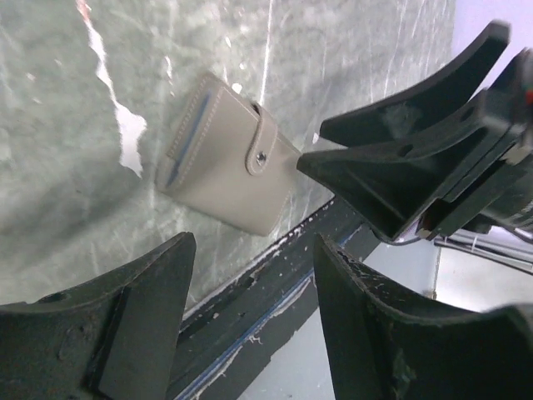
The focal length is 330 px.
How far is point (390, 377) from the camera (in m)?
0.067
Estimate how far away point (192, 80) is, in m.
0.195
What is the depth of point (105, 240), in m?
0.176
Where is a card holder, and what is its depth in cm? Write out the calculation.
Location: (226, 166)
Endpoints: (208, 214), (257, 104)
Apparent size = sqrt((257 - 208)^2 + (214 - 104)^2) = 120 px
Physical size: about 8.1 cm
Distance = focal length * physical size / apparent size = 330 * 8.1 / 120 = 22.3 cm
